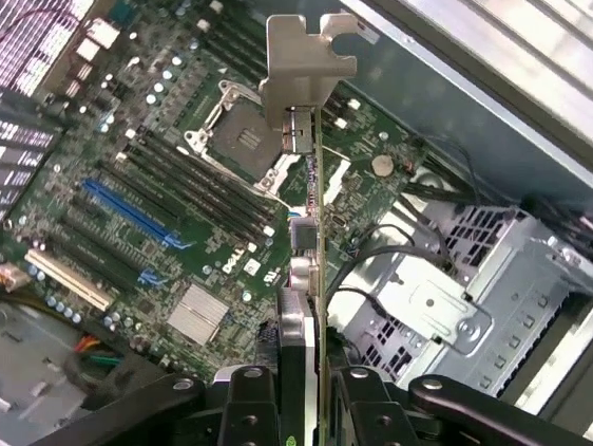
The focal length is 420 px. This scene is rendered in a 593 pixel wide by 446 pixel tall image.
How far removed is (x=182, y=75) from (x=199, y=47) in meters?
0.030

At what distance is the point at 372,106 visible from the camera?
38.0cm

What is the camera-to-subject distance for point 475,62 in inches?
9.27

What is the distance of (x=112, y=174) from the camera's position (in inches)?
14.36

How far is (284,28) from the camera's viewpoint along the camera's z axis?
0.414ft

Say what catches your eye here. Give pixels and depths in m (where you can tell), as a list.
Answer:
- gpu (308, 201)
- green motherboard (155, 190): 0.374 m

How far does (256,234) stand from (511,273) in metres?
0.209

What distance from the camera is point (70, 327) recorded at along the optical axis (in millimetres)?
377

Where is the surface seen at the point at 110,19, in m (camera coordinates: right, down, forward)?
(-0.163, -0.178, 0.352)

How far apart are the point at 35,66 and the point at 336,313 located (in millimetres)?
334

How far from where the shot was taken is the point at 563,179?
0.266 m

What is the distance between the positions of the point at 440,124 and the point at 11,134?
1.070ft

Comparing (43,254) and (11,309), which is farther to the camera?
(43,254)

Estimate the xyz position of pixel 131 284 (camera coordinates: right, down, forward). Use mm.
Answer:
(-153, 57, 378)

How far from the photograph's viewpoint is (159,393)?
0.094m

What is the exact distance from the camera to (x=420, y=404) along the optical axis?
0.319 ft

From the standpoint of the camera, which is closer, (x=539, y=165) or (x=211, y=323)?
(x=539, y=165)
